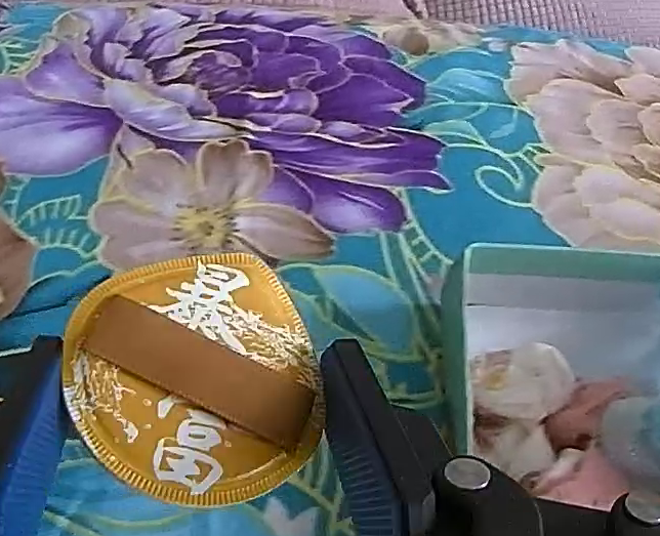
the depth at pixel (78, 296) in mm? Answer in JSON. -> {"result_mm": 197}
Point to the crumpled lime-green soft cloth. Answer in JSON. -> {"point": null}
